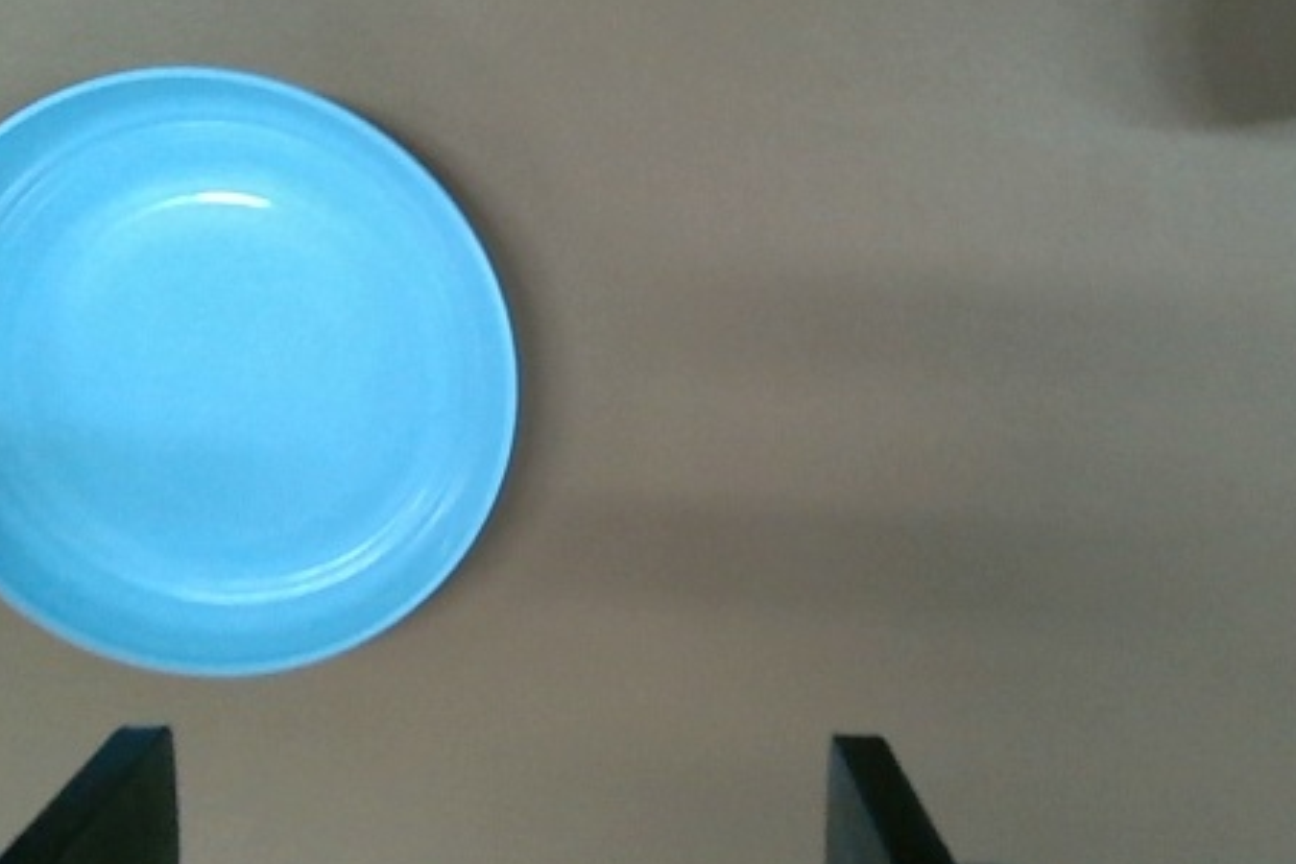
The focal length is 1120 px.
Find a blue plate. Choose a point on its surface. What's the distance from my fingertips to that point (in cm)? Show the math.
Where the fingertips would meet: pixel (512, 761), depth ≈ 16.4 cm
Blue plate: pixel (197, 349), depth ≈ 36.9 cm
Forward = object depth − fingertip depth = 36.9 − 16.4 = 20.5 cm
Right of the fingertips ≈ -11.8 cm
Down from the fingertips ≈ -6.2 cm
Straight-line distance = √(forward² + right² + down²) = √(20.5² + (-11.8)² + (-6.2)²) = 24.5 cm
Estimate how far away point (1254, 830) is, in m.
0.431
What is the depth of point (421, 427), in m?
0.375
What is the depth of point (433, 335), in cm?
36.8
